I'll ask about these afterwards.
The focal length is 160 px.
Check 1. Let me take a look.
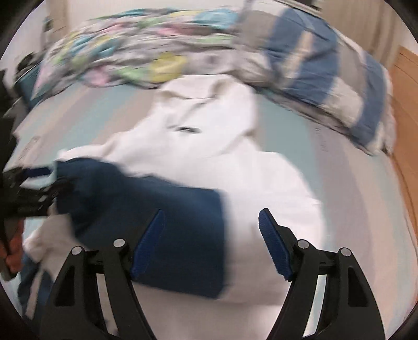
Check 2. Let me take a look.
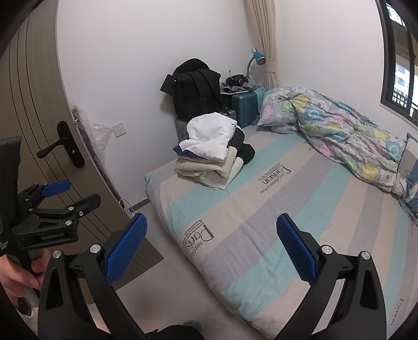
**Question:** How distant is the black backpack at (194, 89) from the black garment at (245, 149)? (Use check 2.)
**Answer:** ~0.552 m

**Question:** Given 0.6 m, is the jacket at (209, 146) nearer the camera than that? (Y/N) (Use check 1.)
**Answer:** Y

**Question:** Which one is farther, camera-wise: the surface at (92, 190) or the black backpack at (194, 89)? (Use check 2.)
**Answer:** The black backpack at (194, 89)

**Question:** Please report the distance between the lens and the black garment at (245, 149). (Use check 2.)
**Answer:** ~0.864 m

